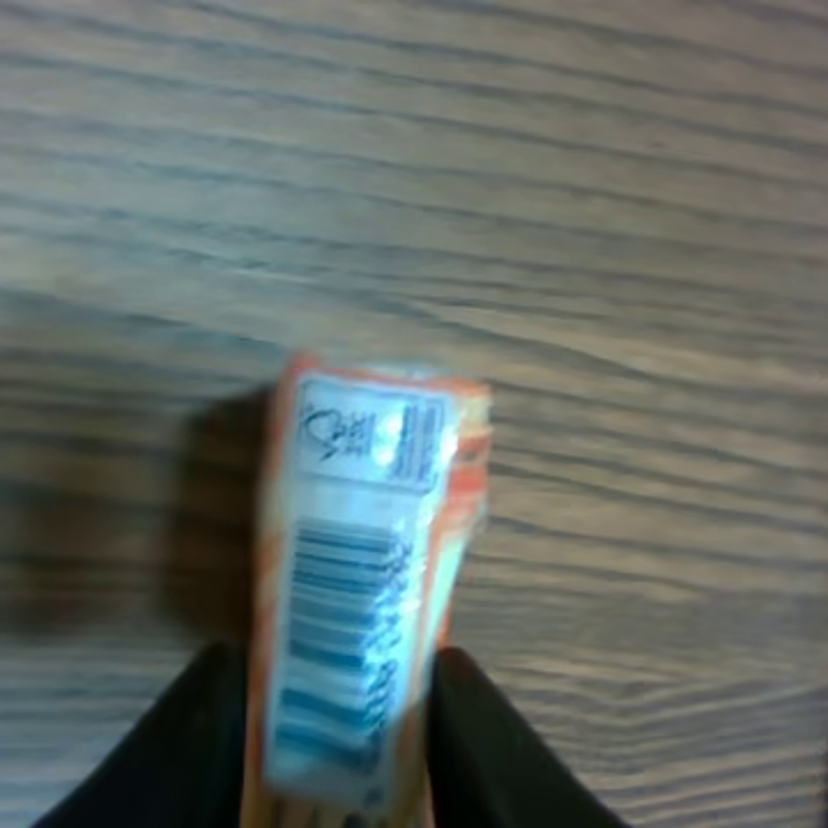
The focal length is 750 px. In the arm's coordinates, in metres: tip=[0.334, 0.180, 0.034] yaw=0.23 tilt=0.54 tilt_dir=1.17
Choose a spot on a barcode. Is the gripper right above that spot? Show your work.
Barcode: pixel (346, 596)
Where the gripper would land: (341, 685)
Error right in the image ≈ -0.006 m
Error up in the image ≈ 0.016 m
Image right, in the arm's axes = (cos(yaw), sin(yaw)) = (cos(0.23), sin(0.23)) = (0.974, 0.228)
Image up, in the arm's axes = (-sin(yaw), cos(yaw)) = (-0.228, 0.974)
Move = error right · image right + error up · image up = -0.006 · (0.974, 0.228) + 0.016 · (-0.228, 0.974) = (-0.009, 0.014) m
New position = tip + move = (0.334, 0.180) + (-0.009, 0.014) = (0.325, 0.194) m
Distance to move = √((-0.009)² + 0.014²) = 0.017 m
Lined up (within 0.02 m)? 0.017 < 0.02, so yes
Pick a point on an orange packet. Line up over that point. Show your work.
Orange packet: pixel (373, 495)
Where the gripper would land: (341, 685)
Error right in the image ≈ -0.003 m
Error up in the image ≈ 0.026 m
Image right, in the arm's axes = (cos(yaw), sin(yaw)) = (cos(0.23), sin(0.23)) = (0.974, 0.228)
Image up, in the arm's axes = (-sin(yaw), cos(yaw)) = (-0.228, 0.974)
Move = error right · image right + error up · image up = -0.003 · (0.974, 0.228) + 0.026 · (-0.228, 0.974) = (-0.009, 0.025) m
New position = tip + move = (0.334, 0.180) + (-0.009, 0.025) = (0.325, 0.205) m
Distance to move = √((-0.009)² + 0.025²) = 0.027 m
Lined up to begin with (within 0.02 m)? 0.027 ≥ 0.02, so no
